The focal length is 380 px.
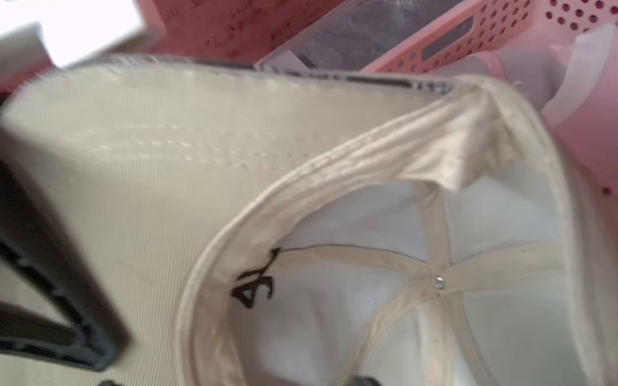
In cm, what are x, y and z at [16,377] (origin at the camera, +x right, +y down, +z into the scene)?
(-11.0, 6.5, 12.5)

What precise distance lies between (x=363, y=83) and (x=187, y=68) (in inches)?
1.67

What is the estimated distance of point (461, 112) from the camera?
103mm

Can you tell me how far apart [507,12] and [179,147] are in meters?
0.484

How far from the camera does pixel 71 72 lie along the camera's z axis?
0.090 metres

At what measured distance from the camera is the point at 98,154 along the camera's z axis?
0.342ft

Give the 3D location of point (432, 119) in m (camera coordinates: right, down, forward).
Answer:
(0.029, -0.017, 0.101)

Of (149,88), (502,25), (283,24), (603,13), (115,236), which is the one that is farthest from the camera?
(283,24)

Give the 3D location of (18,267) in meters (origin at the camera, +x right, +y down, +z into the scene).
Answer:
(-0.092, 0.022, 0.105)

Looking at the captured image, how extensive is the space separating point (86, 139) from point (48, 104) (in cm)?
1.4

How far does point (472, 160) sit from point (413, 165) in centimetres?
1.4

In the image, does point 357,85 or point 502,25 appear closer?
point 357,85

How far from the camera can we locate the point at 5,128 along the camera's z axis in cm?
10.1

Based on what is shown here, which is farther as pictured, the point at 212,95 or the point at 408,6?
the point at 408,6

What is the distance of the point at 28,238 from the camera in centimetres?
10.5

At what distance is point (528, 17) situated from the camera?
0.498 metres

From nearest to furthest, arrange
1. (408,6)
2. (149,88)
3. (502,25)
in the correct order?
(149,88)
(502,25)
(408,6)

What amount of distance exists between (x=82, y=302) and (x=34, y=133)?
5.5 cm

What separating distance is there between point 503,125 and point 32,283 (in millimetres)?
143

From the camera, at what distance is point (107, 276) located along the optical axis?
122 mm

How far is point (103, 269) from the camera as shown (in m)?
0.121

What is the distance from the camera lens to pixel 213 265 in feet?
0.419
